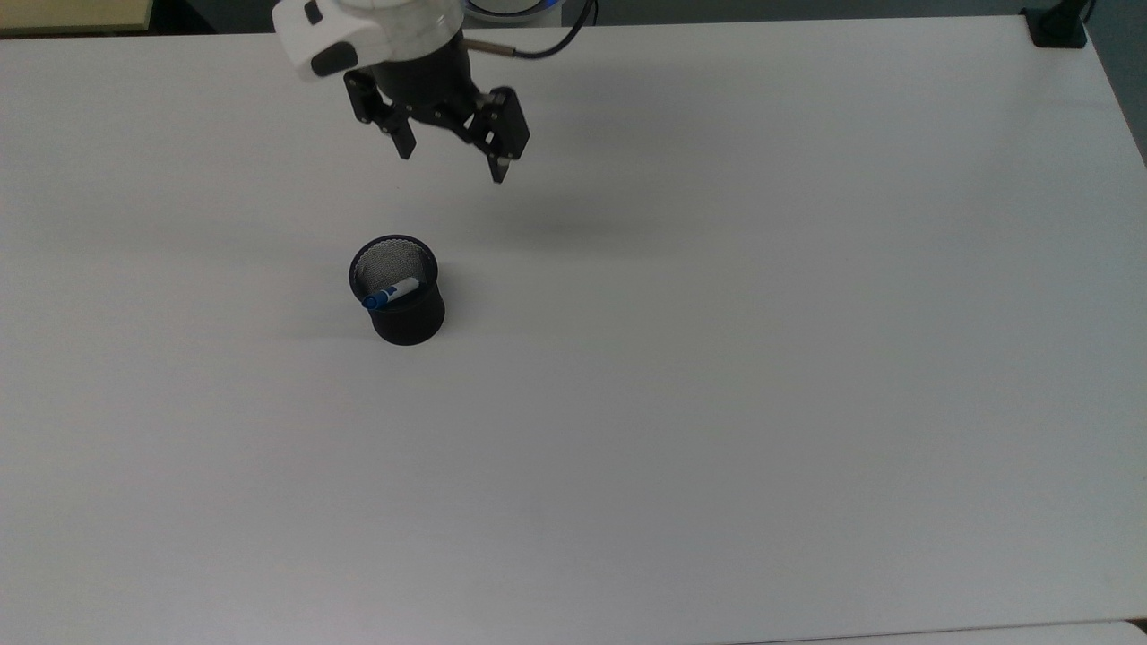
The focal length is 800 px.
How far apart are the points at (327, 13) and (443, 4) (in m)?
0.077
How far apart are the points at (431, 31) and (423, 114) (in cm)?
11.9
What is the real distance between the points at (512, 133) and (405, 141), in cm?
12.8
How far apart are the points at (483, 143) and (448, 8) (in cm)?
13.6
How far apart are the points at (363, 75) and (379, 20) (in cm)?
13.2
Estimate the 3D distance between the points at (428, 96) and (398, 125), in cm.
8.5
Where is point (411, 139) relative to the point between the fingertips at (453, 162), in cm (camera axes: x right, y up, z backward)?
-3.9, 2.2, -0.3
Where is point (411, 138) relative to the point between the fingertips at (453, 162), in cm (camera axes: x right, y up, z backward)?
-3.9, 2.3, -0.3
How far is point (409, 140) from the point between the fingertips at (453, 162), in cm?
4.5
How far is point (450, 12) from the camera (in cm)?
54.7
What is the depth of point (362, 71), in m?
0.647
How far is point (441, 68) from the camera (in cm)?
58.2
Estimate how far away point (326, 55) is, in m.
0.535
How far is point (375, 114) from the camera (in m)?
0.690
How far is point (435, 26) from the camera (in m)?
0.543
